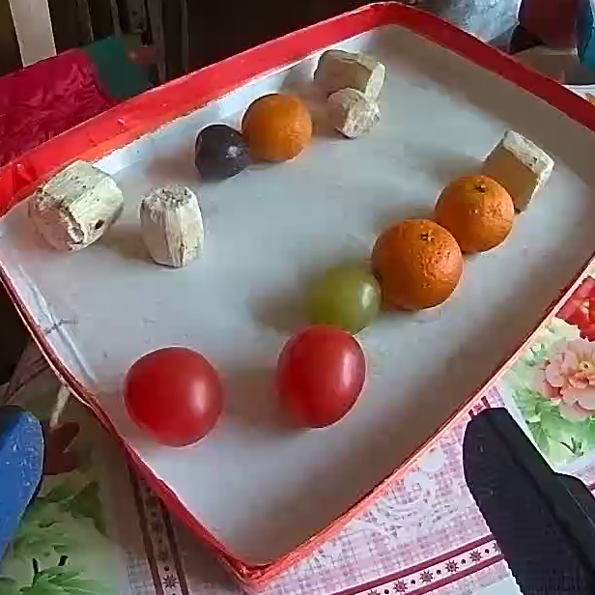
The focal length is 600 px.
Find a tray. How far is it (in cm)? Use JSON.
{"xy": [263, 489], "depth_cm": 18.4}
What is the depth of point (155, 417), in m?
0.179
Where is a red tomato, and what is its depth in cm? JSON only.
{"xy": [322, 367], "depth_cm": 18.4}
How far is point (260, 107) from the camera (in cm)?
28.2
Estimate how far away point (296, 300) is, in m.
0.236
